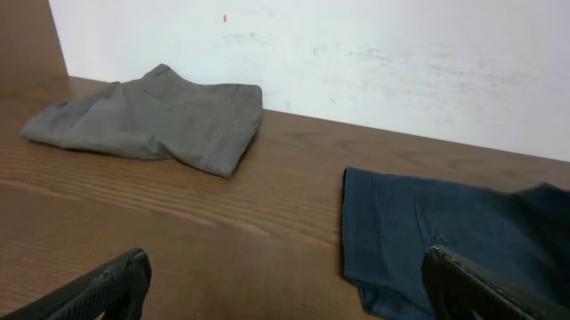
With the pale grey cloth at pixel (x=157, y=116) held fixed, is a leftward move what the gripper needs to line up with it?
Yes.
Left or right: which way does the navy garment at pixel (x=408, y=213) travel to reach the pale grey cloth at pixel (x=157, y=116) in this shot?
Left.
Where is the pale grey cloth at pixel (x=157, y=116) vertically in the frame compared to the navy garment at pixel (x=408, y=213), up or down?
Up.
